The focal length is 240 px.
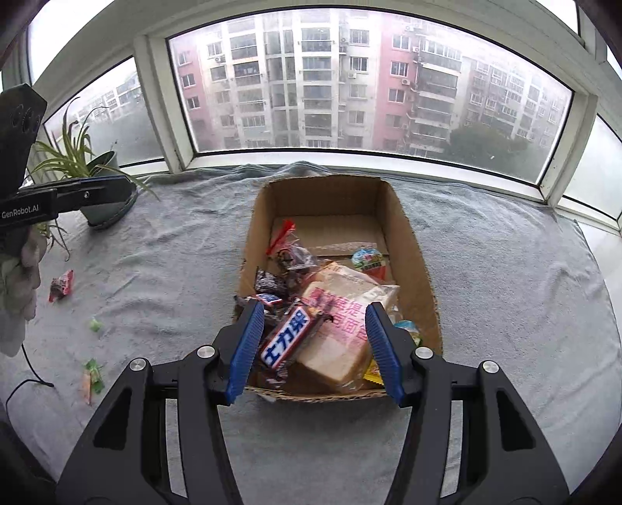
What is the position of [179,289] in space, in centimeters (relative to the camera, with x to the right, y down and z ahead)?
(-17.1, 5.5, 27.1)

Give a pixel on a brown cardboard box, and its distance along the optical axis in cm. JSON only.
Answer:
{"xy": [412, 249], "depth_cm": 23.4}

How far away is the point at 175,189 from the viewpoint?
418 mm

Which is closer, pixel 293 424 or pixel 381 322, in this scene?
pixel 381 322

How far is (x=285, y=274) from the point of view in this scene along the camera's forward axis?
250mm

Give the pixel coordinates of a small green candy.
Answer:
(94, 324)

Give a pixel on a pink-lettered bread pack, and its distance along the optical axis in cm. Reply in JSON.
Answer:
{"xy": [342, 323], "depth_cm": 19.2}

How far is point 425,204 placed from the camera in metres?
0.36

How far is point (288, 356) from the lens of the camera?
0.548 feet

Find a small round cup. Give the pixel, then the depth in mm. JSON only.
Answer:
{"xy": [367, 260], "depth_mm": 266}

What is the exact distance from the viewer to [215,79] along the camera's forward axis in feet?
1.10

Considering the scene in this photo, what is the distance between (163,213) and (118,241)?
0.11m

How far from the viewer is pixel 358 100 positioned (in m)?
0.35

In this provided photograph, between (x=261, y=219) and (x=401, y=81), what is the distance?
12.71 inches

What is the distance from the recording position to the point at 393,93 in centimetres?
33.2

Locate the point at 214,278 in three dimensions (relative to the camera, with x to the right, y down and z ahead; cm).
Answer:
(-12.2, 4.0, 28.1)

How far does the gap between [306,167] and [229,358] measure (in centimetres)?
37.9

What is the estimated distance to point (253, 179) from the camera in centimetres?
41.1

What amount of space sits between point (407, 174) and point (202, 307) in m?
0.40

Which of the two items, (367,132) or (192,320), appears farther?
(367,132)

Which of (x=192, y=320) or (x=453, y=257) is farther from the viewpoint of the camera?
(x=453, y=257)

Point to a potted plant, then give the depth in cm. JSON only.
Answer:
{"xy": [107, 214], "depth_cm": 34.9}

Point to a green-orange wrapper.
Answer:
[95, 377]
